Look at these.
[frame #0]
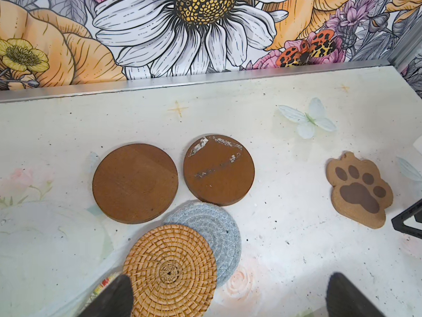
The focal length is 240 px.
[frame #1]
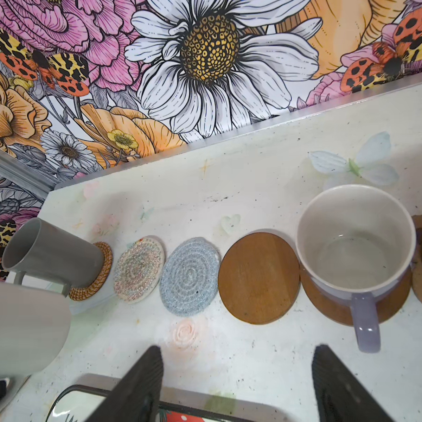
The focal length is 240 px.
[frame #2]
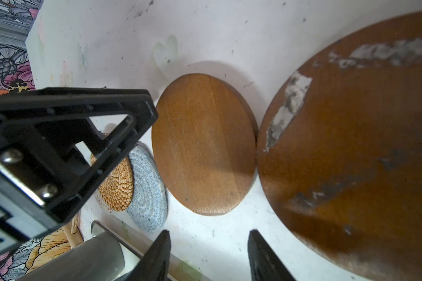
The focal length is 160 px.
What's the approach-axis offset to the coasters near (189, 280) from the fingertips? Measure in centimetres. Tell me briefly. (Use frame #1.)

About 21.1 centimetres along the axis.

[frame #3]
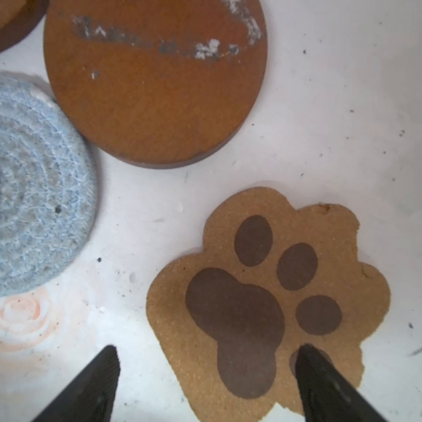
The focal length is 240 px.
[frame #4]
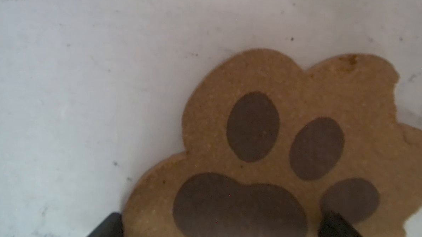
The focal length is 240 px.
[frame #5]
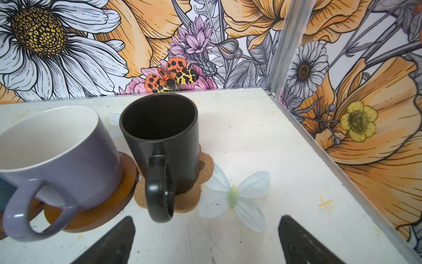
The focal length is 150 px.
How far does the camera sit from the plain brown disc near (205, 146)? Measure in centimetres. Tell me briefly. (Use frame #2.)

Looks like 12.3 centimetres.

